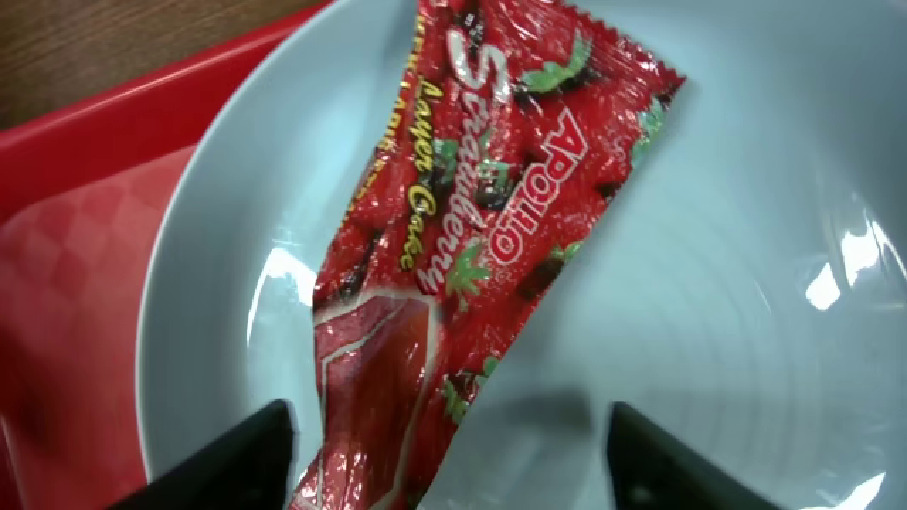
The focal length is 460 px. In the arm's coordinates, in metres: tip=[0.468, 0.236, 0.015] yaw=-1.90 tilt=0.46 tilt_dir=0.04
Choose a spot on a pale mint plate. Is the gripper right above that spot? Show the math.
Pale mint plate: at (719, 318)
Spot straight below the gripper: (450, 417)
Error right in the picture ≈ 0.056 m
Error up in the picture ≈ 0.021 m
Picture right, in the arm's axes = (cos(yaw), sin(yaw)) = (cos(-1.90), sin(-1.90)) = (-0.323, -0.946)
Picture up, in the arm's axes = (-sin(yaw), cos(yaw)) = (0.946, -0.323)
Move = error right × picture right + error up × picture up = 0.056 × (-0.323, -0.946) + 0.021 × (0.946, -0.323) = (0.002, -0.060) m
New position = tip + move = (0.468, 0.236) + (0.002, -0.060) = (0.470, 0.176) m
Length of the move = √(0.002² + (-0.060)²) = 0.060 m
Lined up (within 0.02 m)? 0.060 ≥ 0.02, so no
